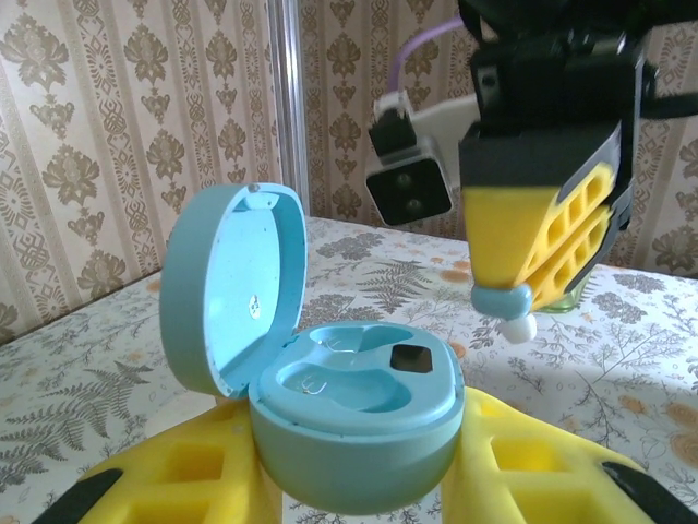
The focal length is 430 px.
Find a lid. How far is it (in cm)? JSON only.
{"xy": [233, 272], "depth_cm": 8.9}
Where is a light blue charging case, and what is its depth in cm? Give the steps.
Location: (357, 403)
Opposite edges: (175, 229), (434, 486)
Apparent span = √((434 − 175)² + (486 − 229)²) = 365 px
Physical span ≈ 5.7 cm
Depth = focal length × physical span / apparent span = 430 × 5.7 / 365 = 6.7 cm
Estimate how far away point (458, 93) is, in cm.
68.8
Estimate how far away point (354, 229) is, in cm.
77.7
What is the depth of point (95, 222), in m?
0.553
